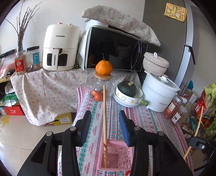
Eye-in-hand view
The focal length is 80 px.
The z-distance from the camera to the surface at 91,47 is 15.7 inches.
Seen from the camera, the surface at 75,135 lies at a depth of 2.6 inches.
In the depth comparison of the microwave at 114,48 and the pink basket at 114,157, the closer one is the pink basket.
The pink basket at 114,157 and the microwave at 114,48 sit about 21.2 inches from each other.
From where the picture was taken, the surface at 100,65 is about 14.6 inches away.
The distance between the lens and the surface at 102,103 is 16.8 inches.
